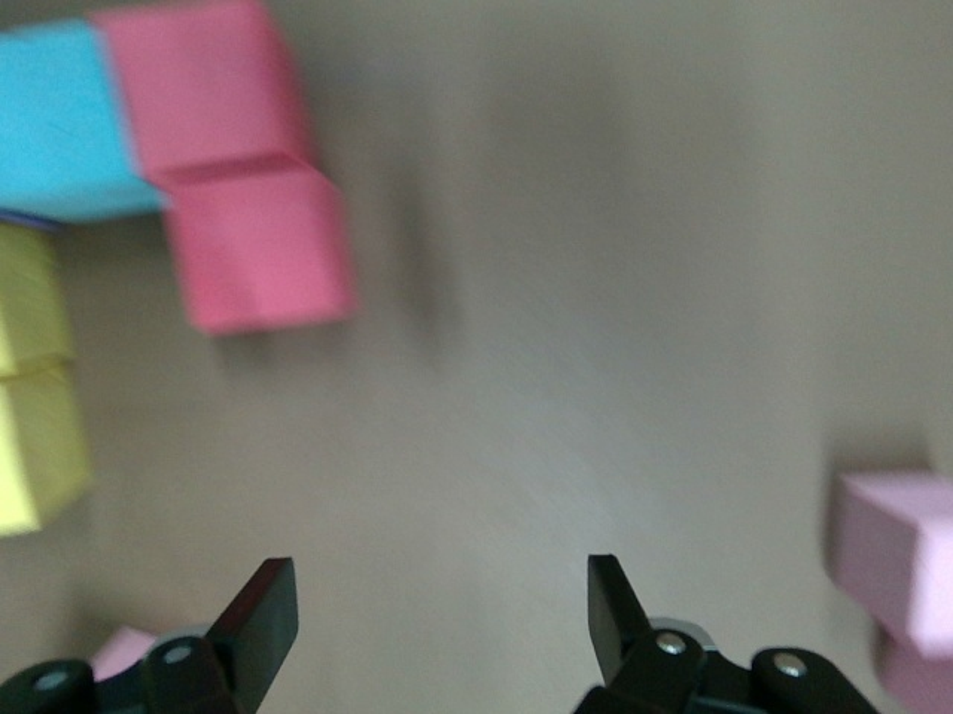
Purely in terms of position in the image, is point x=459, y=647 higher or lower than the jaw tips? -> In the image, point x=459, y=647 appears lower than the jaw tips.
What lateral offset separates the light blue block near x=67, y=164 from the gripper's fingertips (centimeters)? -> Taken left-right from the claw, the light blue block near x=67, y=164 is located 14.6 cm left.
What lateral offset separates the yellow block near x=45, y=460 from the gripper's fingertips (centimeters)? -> Taken left-right from the claw, the yellow block near x=45, y=460 is located 19.0 cm left.
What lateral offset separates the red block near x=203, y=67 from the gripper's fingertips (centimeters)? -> Taken left-right from the claw, the red block near x=203, y=67 is located 9.4 cm left.
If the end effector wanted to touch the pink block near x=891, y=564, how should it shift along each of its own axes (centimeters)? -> In the end effector's own frame, reaching the pink block near x=891, y=564 takes a move of 22.2 cm right, 6.0 cm down and 12.0 cm forward.
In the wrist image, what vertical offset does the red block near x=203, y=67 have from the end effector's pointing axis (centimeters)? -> For the arm to point straight at the red block near x=203, y=67, its up/down shift in the gripper's own frame is 16.4 cm up.
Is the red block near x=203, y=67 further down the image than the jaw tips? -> No.
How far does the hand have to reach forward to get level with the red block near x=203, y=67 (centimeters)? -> Depth-wise, along the approach, the red block near x=203, y=67 lies in front of the fingers by 7.5 cm.
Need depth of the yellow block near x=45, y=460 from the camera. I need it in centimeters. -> The yellow block near x=45, y=460 is at a depth of 26.5 cm.
